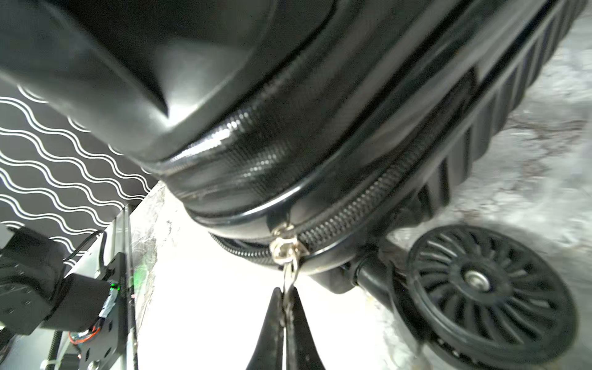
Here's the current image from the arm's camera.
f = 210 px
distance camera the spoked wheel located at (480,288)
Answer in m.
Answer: ~0.091 m
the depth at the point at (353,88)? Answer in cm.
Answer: ~6.1 cm
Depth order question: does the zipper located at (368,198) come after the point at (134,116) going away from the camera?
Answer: yep
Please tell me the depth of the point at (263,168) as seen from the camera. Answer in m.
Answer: ~0.066 m
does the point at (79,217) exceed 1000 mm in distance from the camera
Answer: nope
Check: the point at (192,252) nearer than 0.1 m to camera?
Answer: nope
